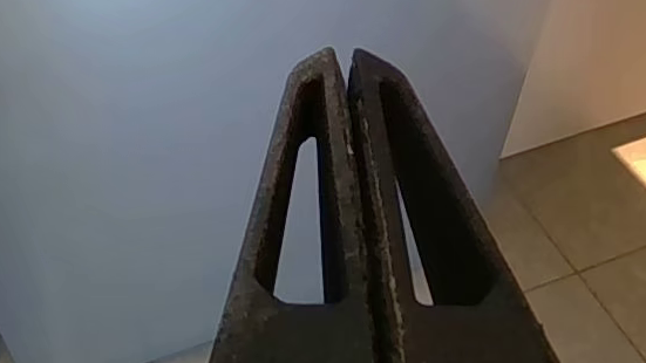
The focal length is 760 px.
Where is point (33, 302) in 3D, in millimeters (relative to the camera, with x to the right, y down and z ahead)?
(-297, 122, 775)

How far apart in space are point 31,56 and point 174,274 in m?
0.348

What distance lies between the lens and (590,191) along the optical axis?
1223mm

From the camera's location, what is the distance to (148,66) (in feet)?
1.980

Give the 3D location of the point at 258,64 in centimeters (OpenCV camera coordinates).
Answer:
(-5.8, -10.3, 65.5)

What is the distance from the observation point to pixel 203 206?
768mm

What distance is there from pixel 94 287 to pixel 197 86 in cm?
27.9

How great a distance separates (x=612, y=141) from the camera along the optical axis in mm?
1293

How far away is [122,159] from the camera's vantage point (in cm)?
67.0

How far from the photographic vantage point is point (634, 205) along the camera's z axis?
1.211 m

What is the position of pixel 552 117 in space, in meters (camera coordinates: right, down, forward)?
(0.319, -0.093, 1.081)

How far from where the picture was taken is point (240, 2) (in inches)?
23.40

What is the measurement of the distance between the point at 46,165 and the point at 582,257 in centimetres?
80.2

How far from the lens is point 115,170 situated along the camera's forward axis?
0.677m

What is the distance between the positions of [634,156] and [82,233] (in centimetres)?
92.7

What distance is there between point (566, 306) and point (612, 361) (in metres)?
0.089

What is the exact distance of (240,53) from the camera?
0.634 m

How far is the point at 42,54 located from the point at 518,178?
2.814 feet
